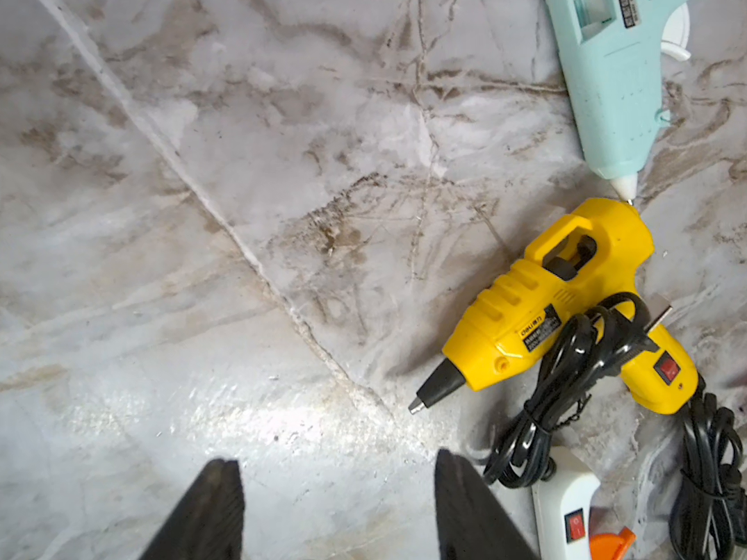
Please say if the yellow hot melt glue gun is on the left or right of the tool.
right
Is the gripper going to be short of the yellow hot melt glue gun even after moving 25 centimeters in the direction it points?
No
